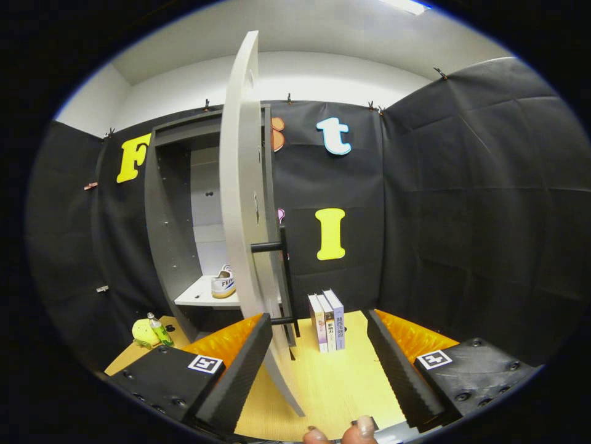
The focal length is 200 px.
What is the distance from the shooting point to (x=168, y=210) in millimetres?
593

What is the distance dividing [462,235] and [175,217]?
1109 mm

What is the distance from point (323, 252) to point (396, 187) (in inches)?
23.31

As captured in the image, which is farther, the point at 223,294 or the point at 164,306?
the point at 164,306

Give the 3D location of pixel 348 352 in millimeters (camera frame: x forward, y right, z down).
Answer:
(551, 172, 526)

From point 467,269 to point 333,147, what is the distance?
956 mm

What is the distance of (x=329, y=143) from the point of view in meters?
1.021

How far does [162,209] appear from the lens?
21.72 inches

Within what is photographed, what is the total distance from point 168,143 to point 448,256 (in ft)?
3.833

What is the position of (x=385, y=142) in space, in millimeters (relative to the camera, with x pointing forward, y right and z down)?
(1055, 532, -569)

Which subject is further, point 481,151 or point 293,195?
point 293,195

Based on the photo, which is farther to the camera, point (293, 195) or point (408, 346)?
point (293, 195)

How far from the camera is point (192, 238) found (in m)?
0.766

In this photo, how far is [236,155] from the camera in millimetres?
139

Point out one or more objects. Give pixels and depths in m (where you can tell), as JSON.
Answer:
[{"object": "small green bottle", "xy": [160, 332]}, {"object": "grey shoe cabinet", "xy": [167, 216], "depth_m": 0.582}, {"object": "black bar handle", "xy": [284, 246]}, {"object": "white shoe", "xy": [223, 282], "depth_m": 0.573}]

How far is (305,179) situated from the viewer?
3.340 ft

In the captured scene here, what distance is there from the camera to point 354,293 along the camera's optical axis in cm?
110.9

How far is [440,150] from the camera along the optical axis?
2.203ft
